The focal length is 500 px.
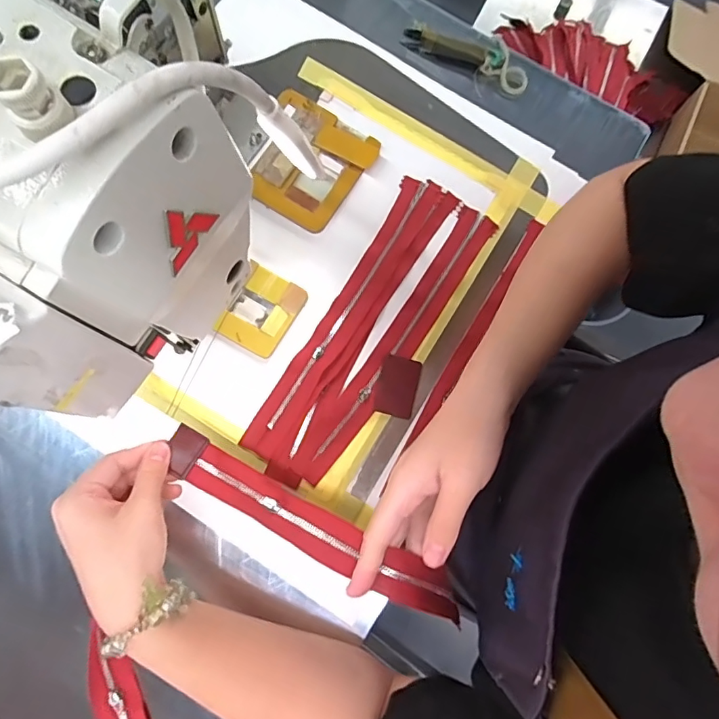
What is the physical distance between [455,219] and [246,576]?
1.191ft

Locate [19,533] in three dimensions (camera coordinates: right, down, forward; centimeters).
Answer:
(-27.3, 14.0, 39.8)

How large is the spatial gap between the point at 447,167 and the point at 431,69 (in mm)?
115

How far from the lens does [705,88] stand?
74.0 centimetres

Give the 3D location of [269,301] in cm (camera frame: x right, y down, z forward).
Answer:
(-8.0, -5.2, 44.1)

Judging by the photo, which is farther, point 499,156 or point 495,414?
point 499,156

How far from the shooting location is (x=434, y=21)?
508 millimetres

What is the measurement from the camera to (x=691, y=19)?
88.8 centimetres

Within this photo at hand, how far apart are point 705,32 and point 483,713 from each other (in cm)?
117.0

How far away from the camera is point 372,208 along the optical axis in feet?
1.52

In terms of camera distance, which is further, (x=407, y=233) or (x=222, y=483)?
(x=407, y=233)

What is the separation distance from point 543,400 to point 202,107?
1.360 feet

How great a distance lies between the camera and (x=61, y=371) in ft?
0.73

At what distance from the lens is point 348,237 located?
457mm

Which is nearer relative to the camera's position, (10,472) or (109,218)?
(109,218)

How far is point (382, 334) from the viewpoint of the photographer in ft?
1.44

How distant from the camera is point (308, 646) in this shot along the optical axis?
1.152 feet

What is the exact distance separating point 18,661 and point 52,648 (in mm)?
26

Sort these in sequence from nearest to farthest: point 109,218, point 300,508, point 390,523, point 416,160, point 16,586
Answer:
point 109,218 < point 390,523 < point 300,508 < point 16,586 < point 416,160

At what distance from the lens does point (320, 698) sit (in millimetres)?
324

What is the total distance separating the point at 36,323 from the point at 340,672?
0.985 feet

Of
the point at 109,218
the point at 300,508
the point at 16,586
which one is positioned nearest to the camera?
the point at 109,218

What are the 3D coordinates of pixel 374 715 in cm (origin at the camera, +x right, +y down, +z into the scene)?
(1.0, 23.9, 33.3)
